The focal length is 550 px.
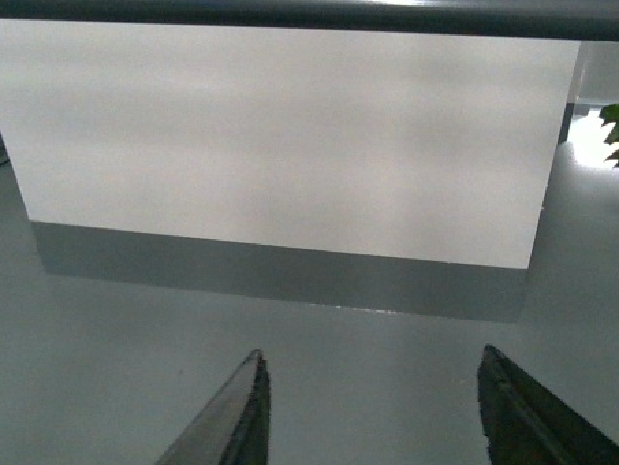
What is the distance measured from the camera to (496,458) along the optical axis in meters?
0.090

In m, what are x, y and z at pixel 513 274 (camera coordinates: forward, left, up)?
(0.879, -0.332, -0.068)

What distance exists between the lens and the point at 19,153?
3.007 feet

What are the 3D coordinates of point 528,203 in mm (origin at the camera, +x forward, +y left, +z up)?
(805, -326, 44)

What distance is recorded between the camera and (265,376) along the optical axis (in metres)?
0.095

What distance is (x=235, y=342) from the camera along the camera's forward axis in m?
0.898

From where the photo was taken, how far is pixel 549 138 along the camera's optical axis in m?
0.744

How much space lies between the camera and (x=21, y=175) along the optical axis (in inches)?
37.09

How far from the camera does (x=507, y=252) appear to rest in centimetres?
86.0

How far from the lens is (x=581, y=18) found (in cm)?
25.9

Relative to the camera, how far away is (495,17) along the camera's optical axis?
26.7 centimetres
